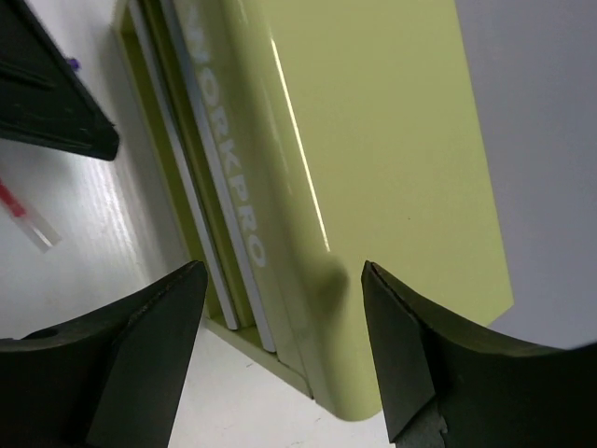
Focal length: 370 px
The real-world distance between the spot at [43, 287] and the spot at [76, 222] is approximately five centimetres.
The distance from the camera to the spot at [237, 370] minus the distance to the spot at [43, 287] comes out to eight centimetres.
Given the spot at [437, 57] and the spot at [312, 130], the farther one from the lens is the spot at [437, 57].
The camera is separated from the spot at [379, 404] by seventeen centimetres.
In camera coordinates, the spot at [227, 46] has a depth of fifteen centimetres.
